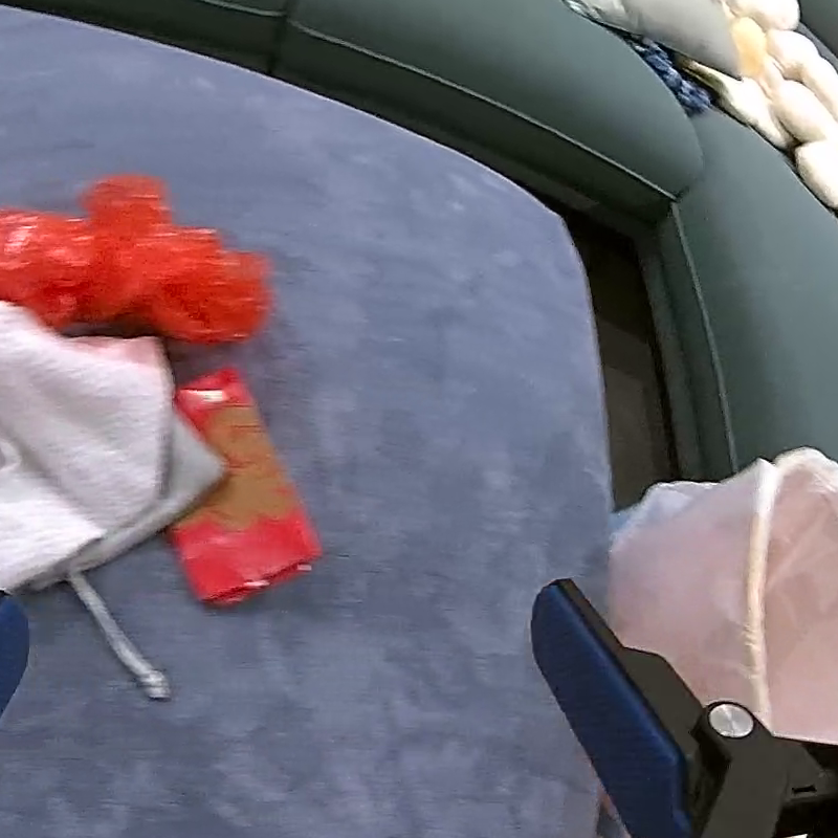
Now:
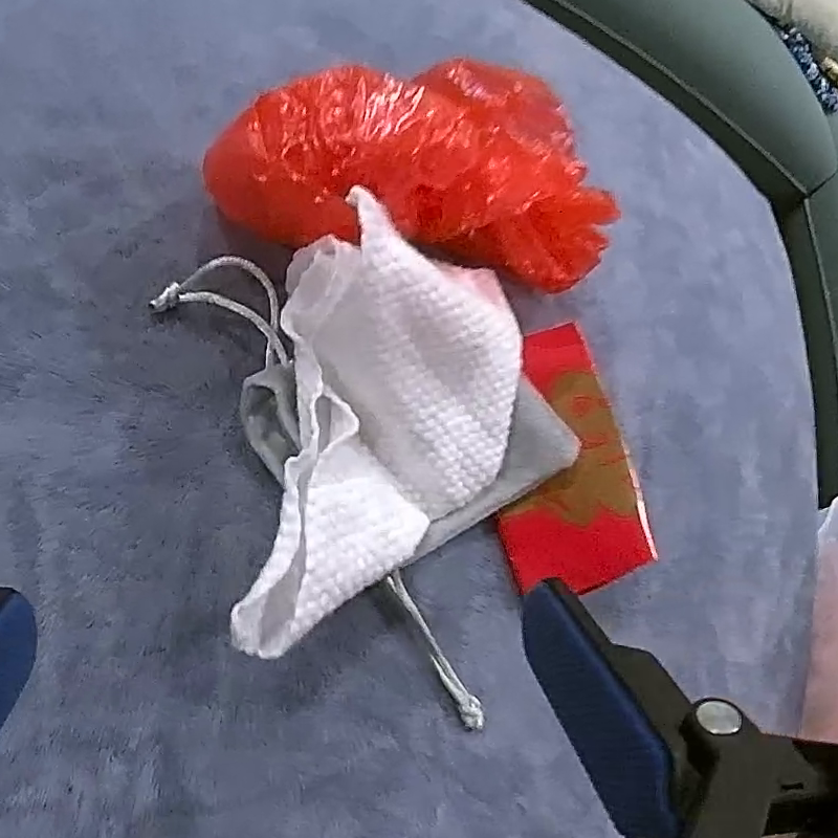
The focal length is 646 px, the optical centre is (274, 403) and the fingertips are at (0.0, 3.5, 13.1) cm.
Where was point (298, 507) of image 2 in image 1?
out of view
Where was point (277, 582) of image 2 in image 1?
out of view
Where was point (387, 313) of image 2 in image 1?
[17, 383]
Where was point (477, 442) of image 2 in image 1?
[128, 470]
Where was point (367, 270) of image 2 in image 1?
out of view
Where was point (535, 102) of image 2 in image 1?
[154, 203]
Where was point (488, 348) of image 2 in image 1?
[120, 398]
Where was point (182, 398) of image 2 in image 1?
out of view
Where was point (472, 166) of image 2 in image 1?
[87, 265]
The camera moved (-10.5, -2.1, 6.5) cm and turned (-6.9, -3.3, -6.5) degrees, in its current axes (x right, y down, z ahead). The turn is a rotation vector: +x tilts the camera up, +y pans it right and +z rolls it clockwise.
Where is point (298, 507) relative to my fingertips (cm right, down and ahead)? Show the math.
Match in image 1: out of view, so can't triangulate
Depth by eye ≈ 15.1 cm
Right of the camera = (x - centre x) × depth / focal length = (298 - 274) × 15.1 / 646 = 0.6 cm
Down from the camera = (y - centre y) × depth / focal length = (507 - 403) × 15.1 / 646 = 2.4 cm
Offset = (right, down, depth) - fingertips = (0.6, 2.4, 15.1) - (0.0, 3.5, 13.1) = (0.6, -1.1, 2.0) cm
Between the fingers? no
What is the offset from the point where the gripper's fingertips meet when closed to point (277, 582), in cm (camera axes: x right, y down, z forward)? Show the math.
Match in image 1: out of view, so can't triangulate
Depth by eye ≈ 14.4 cm
Right of the camera = (x - centre x) × depth / focal length = (277 - 274) × 14.4 / 646 = 0.1 cm
Down from the camera = (y - centre y) × depth / focal length = (582 - 403) × 14.4 / 646 = 4.0 cm
Offset = (right, down, depth) - fingertips = (0.1, 4.0, 14.4) - (0.0, 3.5, 13.1) = (0.1, 0.5, 1.3) cm
Between the fingers? maybe
